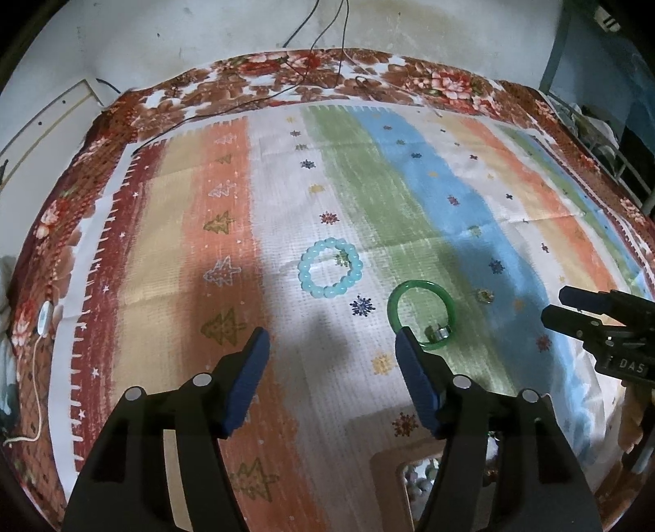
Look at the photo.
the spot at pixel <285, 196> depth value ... 31.6 cm
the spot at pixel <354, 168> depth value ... 36.1 cm
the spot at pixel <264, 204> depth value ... 30.6 cm
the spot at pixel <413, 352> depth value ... 9.6 cm
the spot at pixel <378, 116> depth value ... 48.0 cm
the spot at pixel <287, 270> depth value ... 25.5 cm
